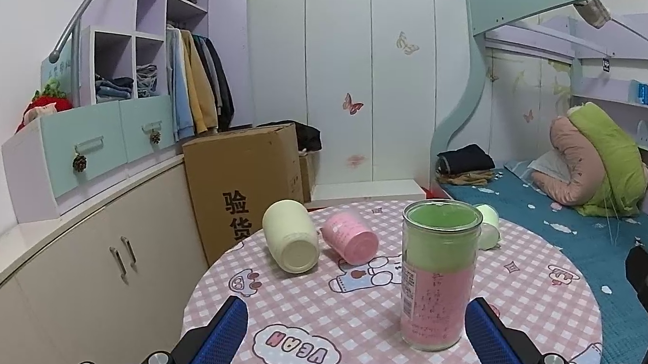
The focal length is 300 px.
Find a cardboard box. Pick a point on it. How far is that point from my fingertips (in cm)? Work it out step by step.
Where the fingertips would meet: pixel (355, 296), depth ≈ 13.1 cm
Cardboard box: pixel (309, 160), depth ≈ 157.2 cm
Ahead = object depth - fingertip depth = 157.2 - 13.1 = 144.1 cm
Right of the fingertips ≈ -25.6 cm
Down from the fingertips ≈ -35.6 cm
Distance = sqrt(ahead^2 + right^2 + down^2) = sqrt(144.1^2 + (-25.6)^2 + (-35.6)^2) = 150.6 cm
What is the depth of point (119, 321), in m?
0.63
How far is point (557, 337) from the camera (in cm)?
24.9
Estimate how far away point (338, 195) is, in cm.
165.0
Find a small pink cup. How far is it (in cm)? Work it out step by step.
Pixel: (344, 231)
Edge pixels: (330, 217), (371, 258)
Size in the image = sqrt((371 - 330)^2 + (258 - 217)^2) = 58 px
True size ≈ 8.5 cm
Distance = focal length * true size / size in the image = 300 * 8.5 / 58 = 44.0 cm
